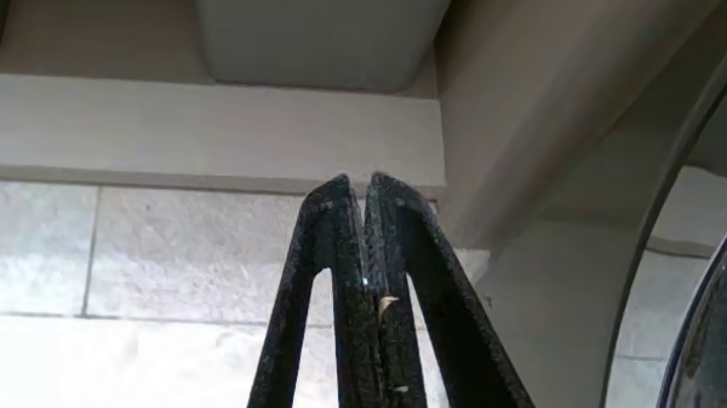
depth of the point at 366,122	0.869m
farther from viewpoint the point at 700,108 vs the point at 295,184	the point at 295,184
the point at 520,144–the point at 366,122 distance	0.229m
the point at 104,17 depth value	0.863m
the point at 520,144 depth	0.685m
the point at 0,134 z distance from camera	0.788m
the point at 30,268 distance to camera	0.766m
